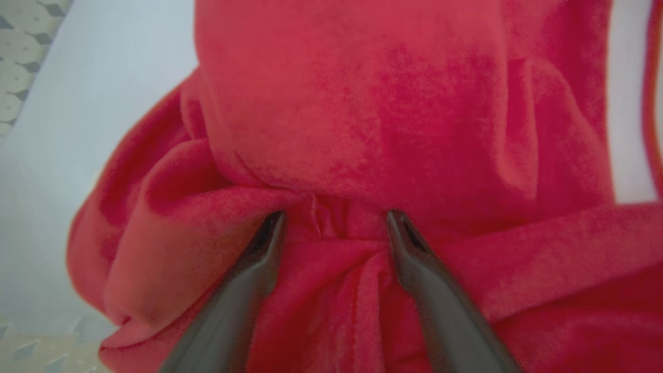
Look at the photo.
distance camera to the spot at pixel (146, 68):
10.5 centimeters.
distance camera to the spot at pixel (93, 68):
10.4 centimeters.
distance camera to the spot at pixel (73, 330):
10.7 centimeters.
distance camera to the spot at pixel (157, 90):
10.8 centimeters.
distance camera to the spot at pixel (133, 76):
10.6 centimeters.
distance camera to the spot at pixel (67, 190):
11.2 centimeters.
